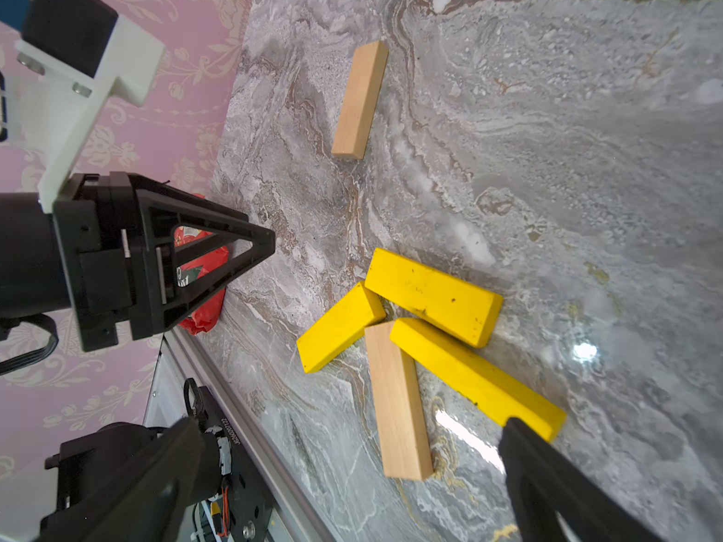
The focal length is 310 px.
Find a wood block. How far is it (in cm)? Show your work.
Pixel: (356, 312)
Edges: (324, 314), (351, 344)
Apparent span = sqrt((351 - 324)^2 + (344 - 314)^2) = 40 px
Real span: about 3.3 cm
Depth = focal length * real span / apparent span = 310 * 3.3 / 40 = 25.6 cm
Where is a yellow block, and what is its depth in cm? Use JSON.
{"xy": [501, 396], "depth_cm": 14.6}
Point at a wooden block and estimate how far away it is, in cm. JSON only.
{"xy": [368, 61], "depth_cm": 26.2}
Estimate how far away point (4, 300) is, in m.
0.138
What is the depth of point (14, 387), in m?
0.475
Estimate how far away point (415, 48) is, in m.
0.247
